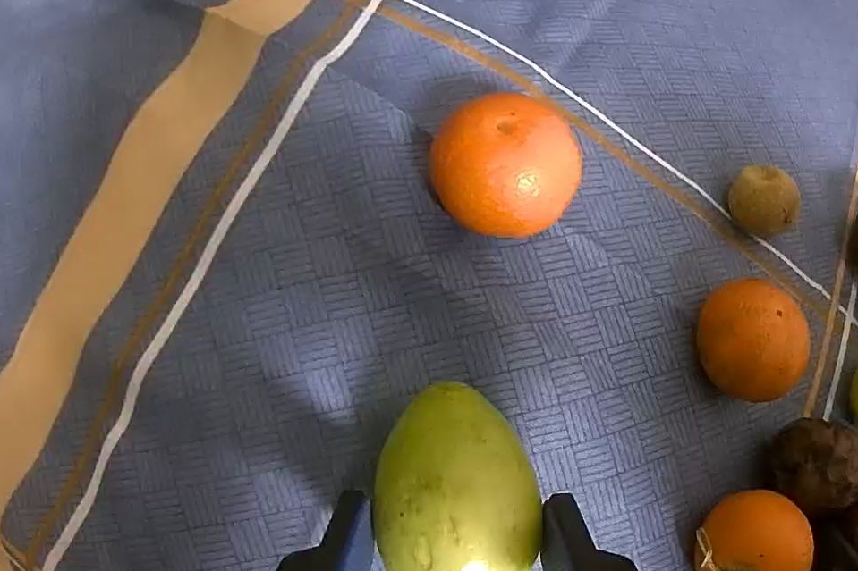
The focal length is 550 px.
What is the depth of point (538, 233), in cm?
15.2
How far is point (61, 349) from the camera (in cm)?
12.9
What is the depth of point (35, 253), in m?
0.13
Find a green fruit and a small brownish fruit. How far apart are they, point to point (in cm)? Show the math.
Green fruit: pixel (458, 496), depth ≈ 10.2 cm
Small brownish fruit: pixel (821, 464), depth ≈ 12.9 cm
Offset across the image ≈ 10.5 cm
Depth offset = 12.9 - 10.2 = 2.7 cm
Total distance = √(offset across the image² + depth offset²) = √(10.5² + 2.7²) = 10.8 cm
